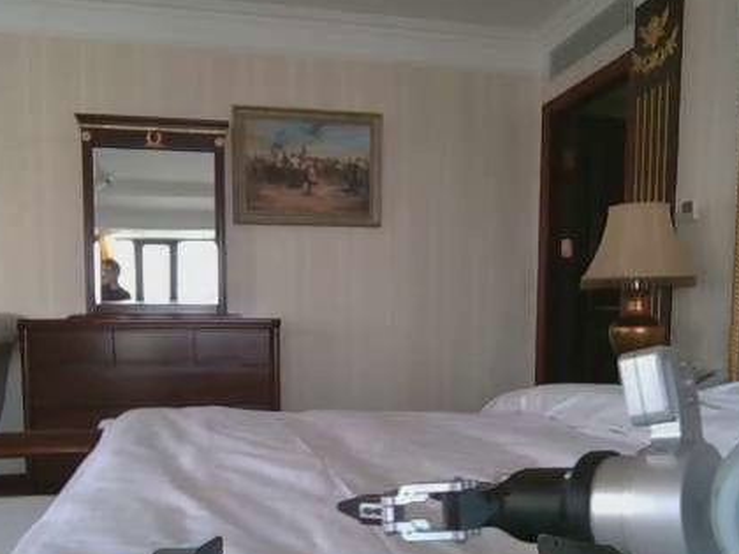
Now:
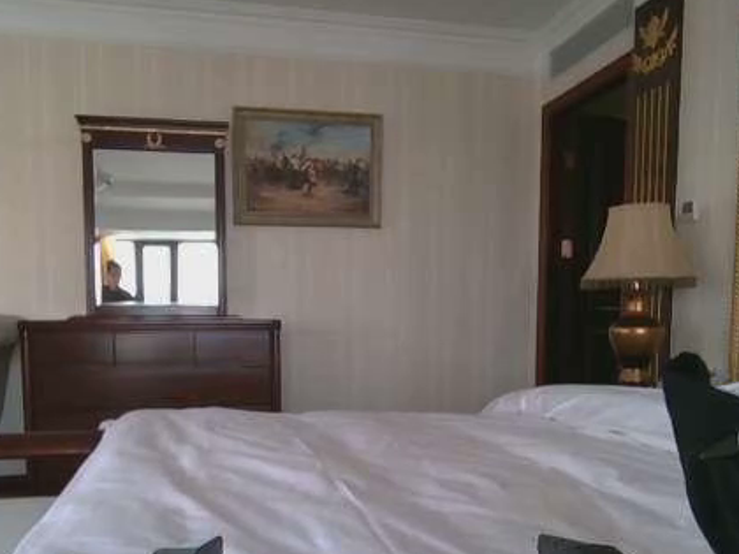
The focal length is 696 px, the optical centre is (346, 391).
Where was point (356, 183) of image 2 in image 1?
[356, 182]
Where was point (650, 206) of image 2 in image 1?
[650, 205]
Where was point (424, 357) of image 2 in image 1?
[424, 357]
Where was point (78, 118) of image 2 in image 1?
[77, 117]
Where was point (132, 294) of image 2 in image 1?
[132, 293]
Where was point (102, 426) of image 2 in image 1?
[102, 425]
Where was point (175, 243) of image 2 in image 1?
[174, 242]
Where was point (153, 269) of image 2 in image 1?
[153, 268]
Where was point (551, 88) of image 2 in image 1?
[551, 88]
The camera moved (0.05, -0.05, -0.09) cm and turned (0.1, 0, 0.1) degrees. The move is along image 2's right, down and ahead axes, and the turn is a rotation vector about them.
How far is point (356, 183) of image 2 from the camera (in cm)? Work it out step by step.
Same point in image 1: (356, 182)
Lens distortion: small
With the camera's turn undone = (356, 182) rotated by (-0.1, 0, -0.1) degrees = (356, 183)
Shift in x = 356 - 356 = 0 px, too small to triangulate
Depth by eye: about 380.9 cm
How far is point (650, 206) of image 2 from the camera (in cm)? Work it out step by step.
Same point in image 1: (650, 205)
Lens distortion: small
With the camera's turn undone = (650, 205) rotated by (-0.1, 0, -0.1) degrees = (650, 206)
Shift in x = 650 - 650 = 0 px, too small to triangulate
Depth by eye: about 267.6 cm
